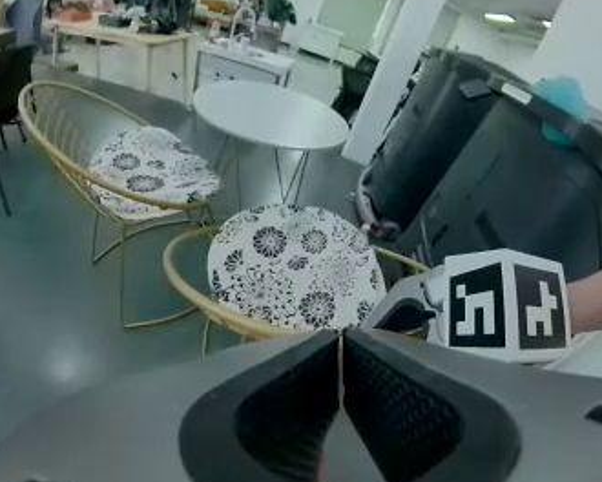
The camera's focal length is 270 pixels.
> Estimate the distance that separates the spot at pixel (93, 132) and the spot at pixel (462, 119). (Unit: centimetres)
Approximately 222.0 cm.
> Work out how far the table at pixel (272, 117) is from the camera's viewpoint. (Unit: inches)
Approximately 29.1 in.
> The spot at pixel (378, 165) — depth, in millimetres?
Approximately 1566 mm.
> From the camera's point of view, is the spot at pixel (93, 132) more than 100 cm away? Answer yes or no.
Yes.
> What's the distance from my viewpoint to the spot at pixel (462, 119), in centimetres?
Approximately 99.1 cm.
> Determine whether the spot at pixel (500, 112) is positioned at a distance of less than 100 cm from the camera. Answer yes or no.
Yes.
